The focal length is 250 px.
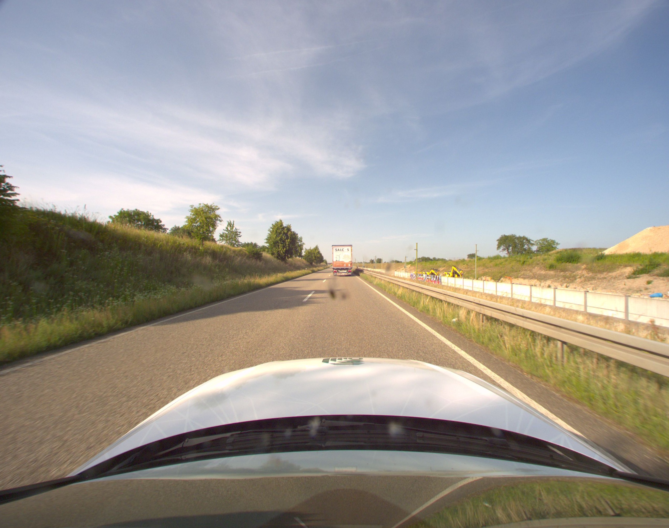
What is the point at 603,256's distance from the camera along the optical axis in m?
48.4

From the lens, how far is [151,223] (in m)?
68.6

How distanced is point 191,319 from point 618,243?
3277 inches

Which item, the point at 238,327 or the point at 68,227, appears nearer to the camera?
the point at 238,327

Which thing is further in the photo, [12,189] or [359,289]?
[359,289]

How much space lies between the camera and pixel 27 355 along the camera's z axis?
450 cm

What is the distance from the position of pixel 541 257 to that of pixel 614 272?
15661 millimetres

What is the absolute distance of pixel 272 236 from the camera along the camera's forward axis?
158 ft

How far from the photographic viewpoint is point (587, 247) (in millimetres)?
69357

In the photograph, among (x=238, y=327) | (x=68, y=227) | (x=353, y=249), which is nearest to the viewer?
(x=238, y=327)

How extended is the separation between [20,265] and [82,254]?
1.98m

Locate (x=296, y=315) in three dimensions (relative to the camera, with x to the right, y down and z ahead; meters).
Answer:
(-1.30, 1.60, 7.61)

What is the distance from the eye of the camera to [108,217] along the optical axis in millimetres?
63274

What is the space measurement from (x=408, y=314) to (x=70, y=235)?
585 inches

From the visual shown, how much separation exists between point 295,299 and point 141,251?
995 cm

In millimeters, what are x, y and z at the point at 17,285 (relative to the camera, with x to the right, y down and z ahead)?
(-9551, 675, 7440)

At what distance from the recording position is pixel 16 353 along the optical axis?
4.36 metres

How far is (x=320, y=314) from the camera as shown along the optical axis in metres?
7.88

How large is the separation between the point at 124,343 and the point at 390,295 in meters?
9.83

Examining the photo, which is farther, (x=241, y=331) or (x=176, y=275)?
(x=176, y=275)

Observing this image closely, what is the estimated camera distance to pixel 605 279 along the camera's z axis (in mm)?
42209

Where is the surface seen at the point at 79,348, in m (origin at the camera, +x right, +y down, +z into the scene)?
(-5.13, 1.67, 4.94)

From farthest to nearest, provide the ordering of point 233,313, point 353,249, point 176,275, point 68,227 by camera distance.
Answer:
point 353,249
point 176,275
point 68,227
point 233,313
